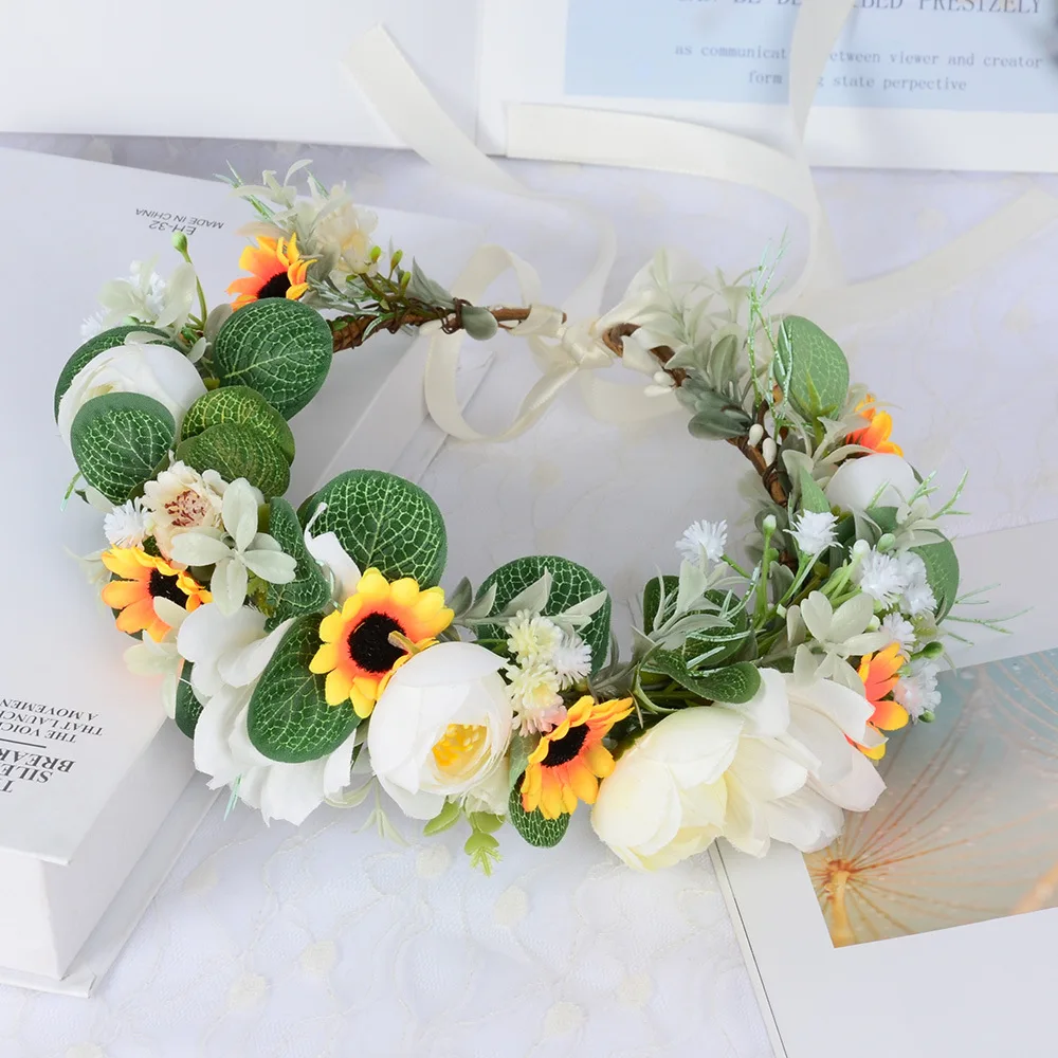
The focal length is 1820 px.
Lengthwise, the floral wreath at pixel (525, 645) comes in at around 0.25m.
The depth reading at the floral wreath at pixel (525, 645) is 0.49m.
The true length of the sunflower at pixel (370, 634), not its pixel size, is 0.04m.
